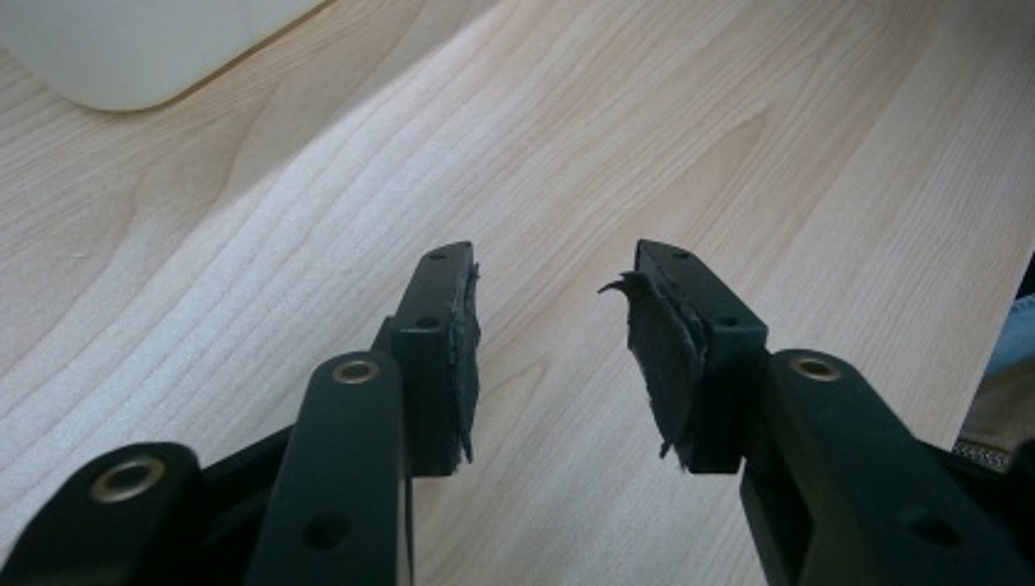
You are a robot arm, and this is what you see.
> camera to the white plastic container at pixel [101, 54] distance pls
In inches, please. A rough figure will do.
6 inches
